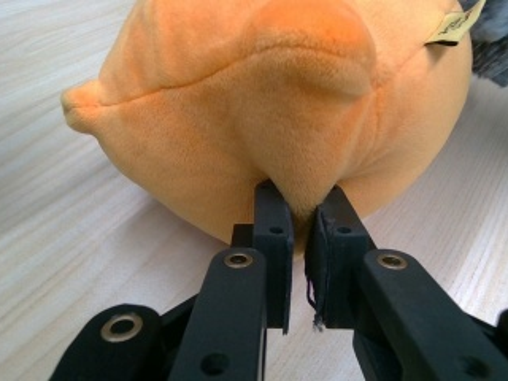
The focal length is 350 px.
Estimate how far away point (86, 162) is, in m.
0.174
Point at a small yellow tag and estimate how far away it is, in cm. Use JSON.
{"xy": [456, 23], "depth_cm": 9.7}
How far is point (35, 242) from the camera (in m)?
0.145
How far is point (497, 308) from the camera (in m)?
0.145
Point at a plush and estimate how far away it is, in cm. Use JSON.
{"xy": [300, 92], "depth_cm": 9.4}
